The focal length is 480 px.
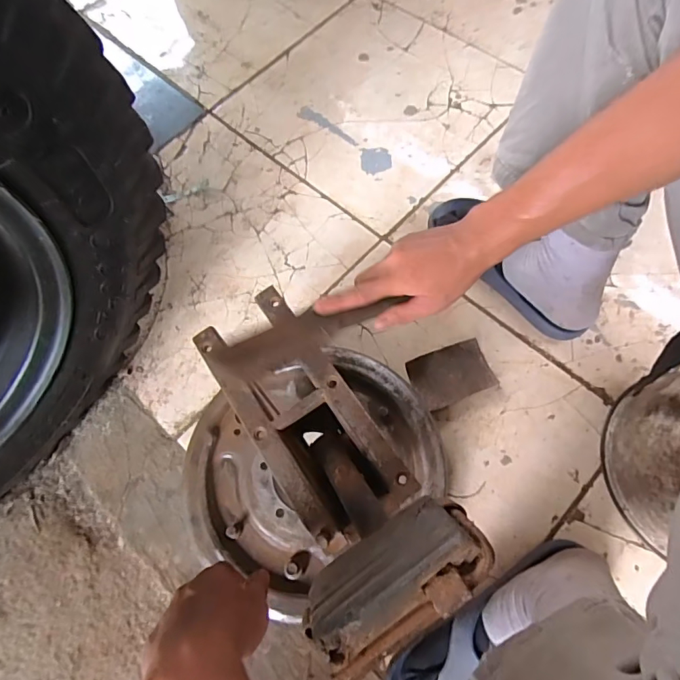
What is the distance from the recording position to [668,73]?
299 millimetres

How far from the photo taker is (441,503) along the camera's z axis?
24.1cm

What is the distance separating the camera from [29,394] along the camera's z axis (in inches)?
20.37

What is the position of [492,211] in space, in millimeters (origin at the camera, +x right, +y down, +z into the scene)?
(132, -112, 413)

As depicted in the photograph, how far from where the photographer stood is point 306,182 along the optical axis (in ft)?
2.480

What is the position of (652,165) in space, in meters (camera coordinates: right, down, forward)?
(0.215, -0.120, 0.327)

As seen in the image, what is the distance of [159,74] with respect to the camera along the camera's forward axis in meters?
0.855

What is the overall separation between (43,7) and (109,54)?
67.2 centimetres

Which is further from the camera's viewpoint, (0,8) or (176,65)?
(176,65)

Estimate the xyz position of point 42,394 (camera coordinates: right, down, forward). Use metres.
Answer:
(-0.329, 0.060, 0.525)

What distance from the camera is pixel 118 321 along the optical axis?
1.742 feet

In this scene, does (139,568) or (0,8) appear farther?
(139,568)

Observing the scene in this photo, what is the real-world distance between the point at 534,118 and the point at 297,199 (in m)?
0.380

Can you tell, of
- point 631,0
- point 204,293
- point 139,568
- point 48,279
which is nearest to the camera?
point 631,0

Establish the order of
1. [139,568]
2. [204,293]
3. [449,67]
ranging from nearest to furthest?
[139,568] < [204,293] < [449,67]

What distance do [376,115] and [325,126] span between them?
0.087 metres

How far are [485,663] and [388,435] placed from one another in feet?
0.836

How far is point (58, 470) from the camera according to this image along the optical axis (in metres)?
0.619

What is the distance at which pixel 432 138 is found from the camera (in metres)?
0.771

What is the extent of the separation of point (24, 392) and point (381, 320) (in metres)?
0.392

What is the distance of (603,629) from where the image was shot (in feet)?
1.007

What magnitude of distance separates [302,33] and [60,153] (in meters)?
0.695

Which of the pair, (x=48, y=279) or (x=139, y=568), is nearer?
(x=48, y=279)
